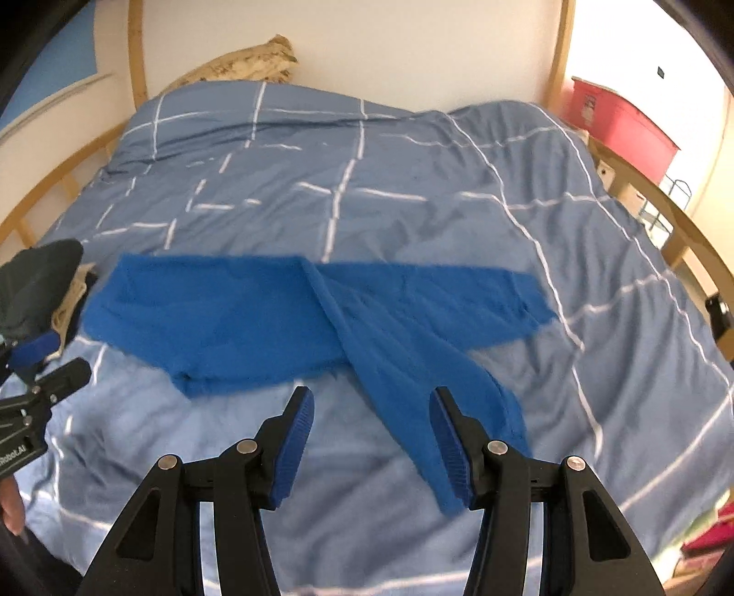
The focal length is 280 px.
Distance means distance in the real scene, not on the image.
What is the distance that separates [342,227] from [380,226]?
0.06 m

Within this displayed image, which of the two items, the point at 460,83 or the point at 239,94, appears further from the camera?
the point at 460,83

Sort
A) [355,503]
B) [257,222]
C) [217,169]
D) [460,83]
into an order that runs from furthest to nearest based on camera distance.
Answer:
[460,83] → [217,169] → [257,222] → [355,503]

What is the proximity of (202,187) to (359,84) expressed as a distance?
0.79 m

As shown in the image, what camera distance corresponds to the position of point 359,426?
23.7cm

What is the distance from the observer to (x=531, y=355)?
0.28m

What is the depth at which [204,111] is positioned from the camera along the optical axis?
0.55m

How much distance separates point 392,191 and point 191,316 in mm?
392

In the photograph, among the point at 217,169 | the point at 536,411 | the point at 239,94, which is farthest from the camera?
the point at 239,94

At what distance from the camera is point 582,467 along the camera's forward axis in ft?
0.19

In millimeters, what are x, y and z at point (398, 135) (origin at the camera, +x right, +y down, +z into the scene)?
(70, -472, 632)

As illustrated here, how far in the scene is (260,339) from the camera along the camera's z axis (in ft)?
0.89

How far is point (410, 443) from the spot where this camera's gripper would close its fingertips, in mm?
102

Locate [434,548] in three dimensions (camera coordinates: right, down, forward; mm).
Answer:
(46, 169, 151)

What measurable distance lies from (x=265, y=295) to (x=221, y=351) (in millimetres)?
84

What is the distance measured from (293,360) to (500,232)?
0.37 m

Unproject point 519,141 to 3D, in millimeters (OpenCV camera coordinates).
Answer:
(424, -501, 620)

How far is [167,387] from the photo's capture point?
9.76 inches

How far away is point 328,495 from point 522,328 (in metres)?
0.27

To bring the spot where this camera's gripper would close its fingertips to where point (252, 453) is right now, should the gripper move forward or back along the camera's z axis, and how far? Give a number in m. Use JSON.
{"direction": "back", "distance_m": 0.060}

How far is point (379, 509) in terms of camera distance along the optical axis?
6.94 inches

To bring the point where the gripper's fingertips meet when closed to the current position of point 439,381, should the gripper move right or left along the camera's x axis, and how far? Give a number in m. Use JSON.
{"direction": "right", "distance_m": 0.059}

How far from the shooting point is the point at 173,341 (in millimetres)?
254

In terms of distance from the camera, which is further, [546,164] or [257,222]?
[546,164]

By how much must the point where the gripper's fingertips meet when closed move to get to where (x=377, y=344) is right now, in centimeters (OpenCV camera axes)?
(0.4, -1.1, 12.6)

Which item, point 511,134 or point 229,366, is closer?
point 229,366

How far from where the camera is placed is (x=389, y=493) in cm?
18.6
